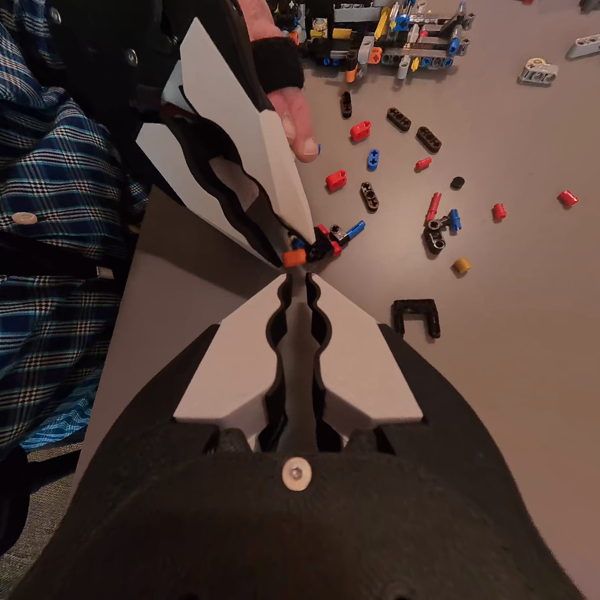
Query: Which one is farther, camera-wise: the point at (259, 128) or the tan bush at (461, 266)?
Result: tan bush at (461, 266)
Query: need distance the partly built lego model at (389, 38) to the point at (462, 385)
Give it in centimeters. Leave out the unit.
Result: 27.1
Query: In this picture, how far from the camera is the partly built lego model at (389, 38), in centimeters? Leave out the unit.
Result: 20.6
